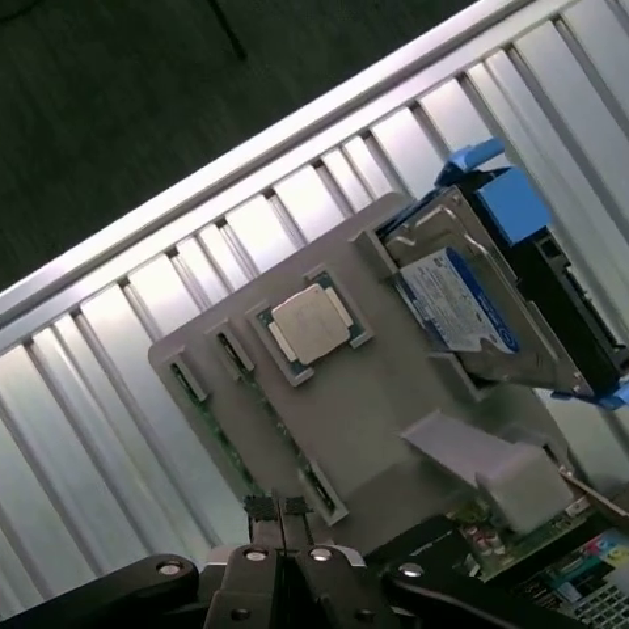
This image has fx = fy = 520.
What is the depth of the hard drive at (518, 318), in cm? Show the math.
Real span ≈ 10.5 cm
Opposite edges: (432, 191), (572, 396)
Span in pixels = √((572 − 432)² + (396 − 191)²) = 248 px
Depth = focal length × real span ÷ span in pixels = 520 × 10.5 ÷ 248 = 22.0 cm
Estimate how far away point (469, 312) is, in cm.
25.9
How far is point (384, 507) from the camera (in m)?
0.345
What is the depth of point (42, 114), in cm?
121.9
